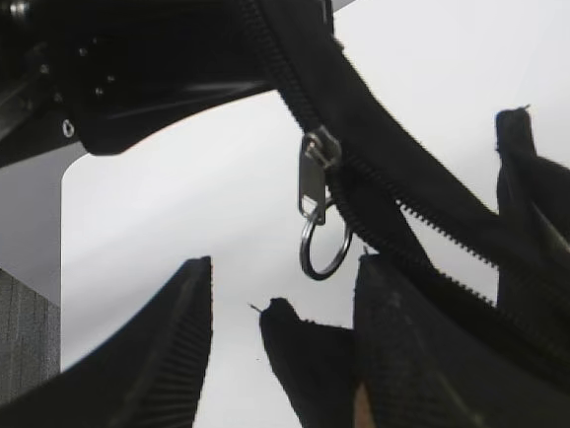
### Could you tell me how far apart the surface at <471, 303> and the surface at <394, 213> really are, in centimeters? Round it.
3 centimeters.

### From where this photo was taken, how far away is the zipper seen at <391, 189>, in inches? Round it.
5 inches.

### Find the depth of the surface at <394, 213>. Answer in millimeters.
121 millimeters.

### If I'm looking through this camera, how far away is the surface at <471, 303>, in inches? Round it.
4 inches.

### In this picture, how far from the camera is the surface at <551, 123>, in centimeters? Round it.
36 centimeters.

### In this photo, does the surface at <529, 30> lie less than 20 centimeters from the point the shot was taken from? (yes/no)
No.

